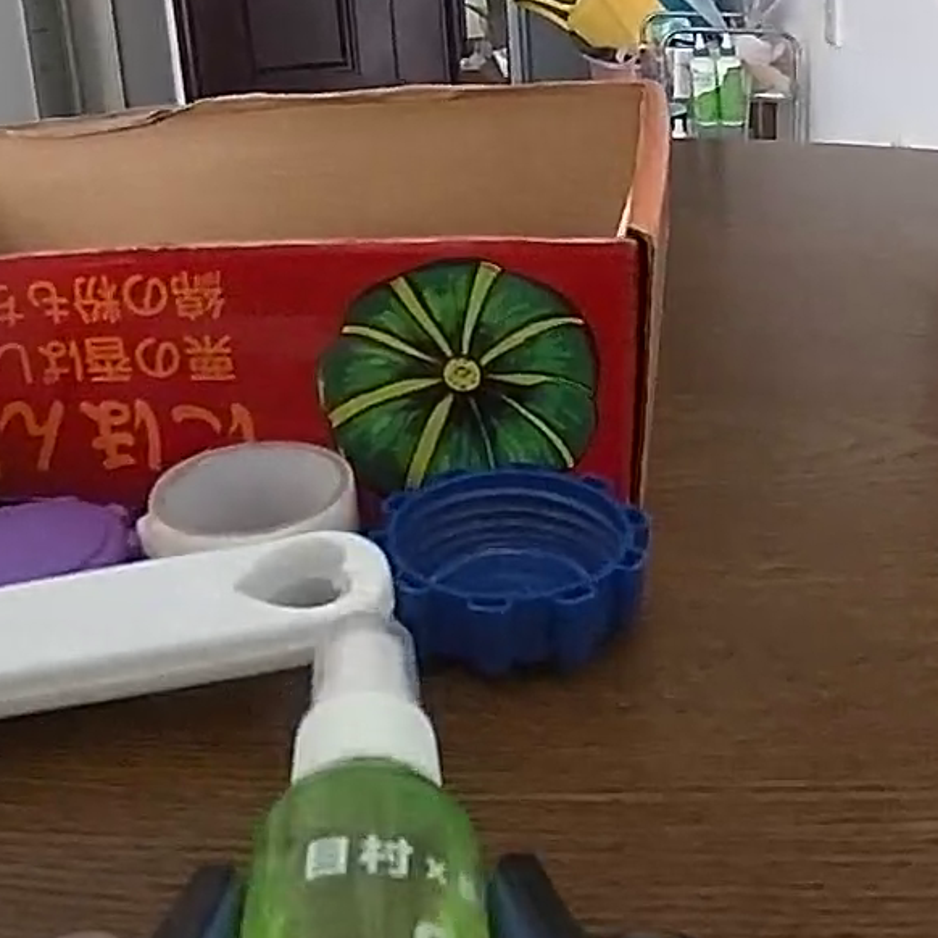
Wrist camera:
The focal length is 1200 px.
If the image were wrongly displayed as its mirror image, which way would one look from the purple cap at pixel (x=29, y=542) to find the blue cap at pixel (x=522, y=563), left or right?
Left
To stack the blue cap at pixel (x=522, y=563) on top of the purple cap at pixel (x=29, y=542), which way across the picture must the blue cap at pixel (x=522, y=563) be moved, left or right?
Left
